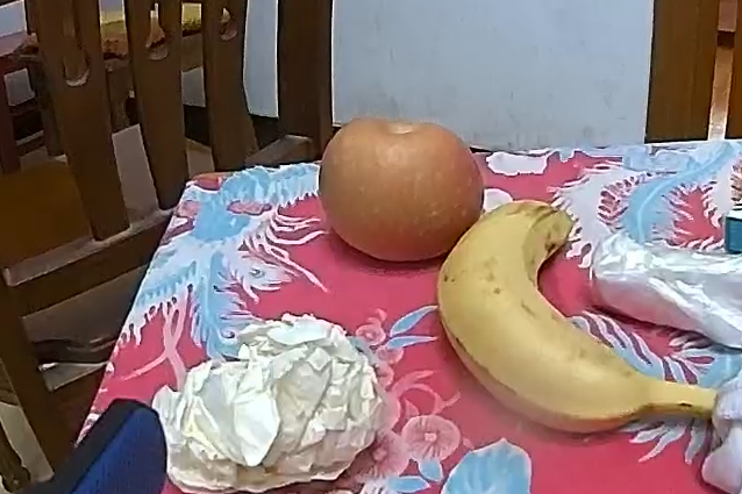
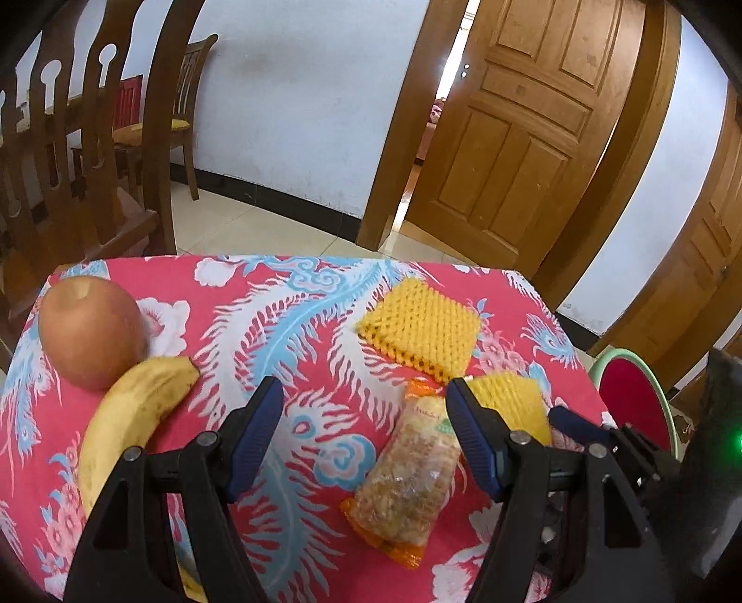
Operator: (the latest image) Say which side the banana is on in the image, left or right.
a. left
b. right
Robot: a.
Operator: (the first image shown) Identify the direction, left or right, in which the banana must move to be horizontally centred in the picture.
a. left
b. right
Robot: a.
